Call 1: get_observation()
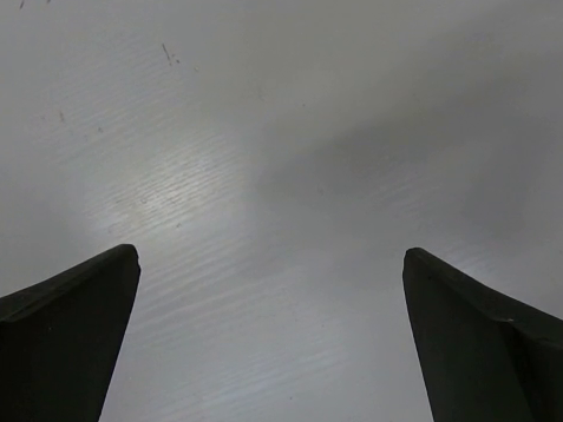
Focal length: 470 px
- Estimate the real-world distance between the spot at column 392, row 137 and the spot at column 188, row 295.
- 0.147 meters
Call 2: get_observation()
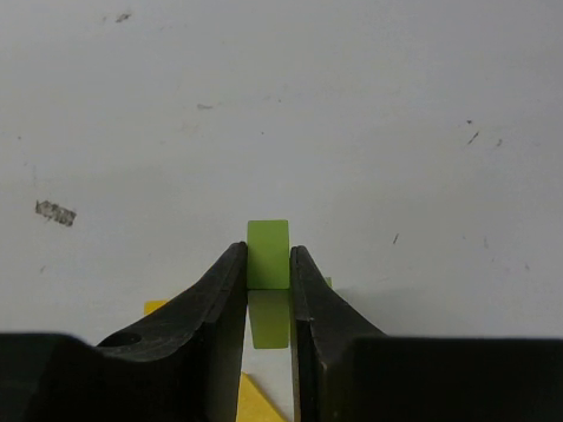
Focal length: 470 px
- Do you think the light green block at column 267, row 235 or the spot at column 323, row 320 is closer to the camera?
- The spot at column 323, row 320
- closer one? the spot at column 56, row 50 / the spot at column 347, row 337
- The spot at column 347, row 337
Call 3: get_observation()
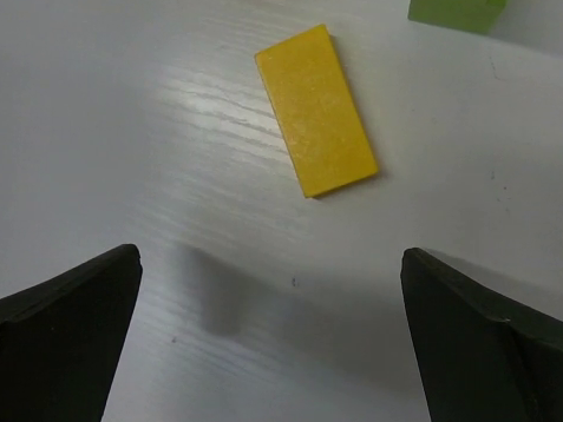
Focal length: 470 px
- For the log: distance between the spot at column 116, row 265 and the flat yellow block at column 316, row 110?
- 0.075 meters
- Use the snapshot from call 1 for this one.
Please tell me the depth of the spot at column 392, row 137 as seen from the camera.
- 0.251 meters
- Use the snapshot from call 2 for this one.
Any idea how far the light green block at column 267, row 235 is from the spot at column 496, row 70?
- 0.226 meters
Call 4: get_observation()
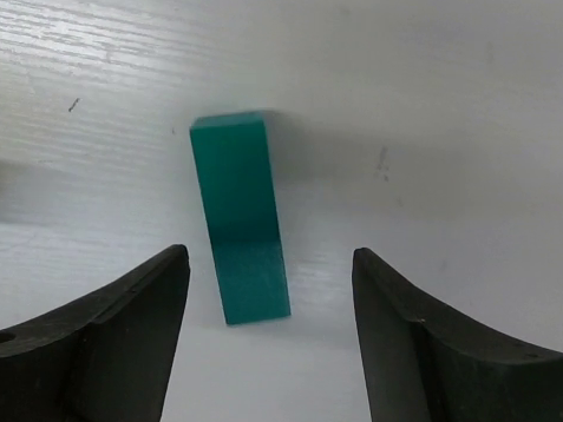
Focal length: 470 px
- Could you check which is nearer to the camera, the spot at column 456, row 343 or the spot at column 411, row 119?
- The spot at column 456, row 343
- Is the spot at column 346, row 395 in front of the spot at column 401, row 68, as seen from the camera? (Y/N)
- N
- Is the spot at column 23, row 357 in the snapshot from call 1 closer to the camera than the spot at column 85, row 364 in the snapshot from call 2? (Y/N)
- N
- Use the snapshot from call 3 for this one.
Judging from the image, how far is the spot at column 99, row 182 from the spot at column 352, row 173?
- 0.095 meters
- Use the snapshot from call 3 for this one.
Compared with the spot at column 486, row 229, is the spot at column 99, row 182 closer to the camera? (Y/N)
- N
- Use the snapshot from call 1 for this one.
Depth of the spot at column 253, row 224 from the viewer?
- 0.263 meters
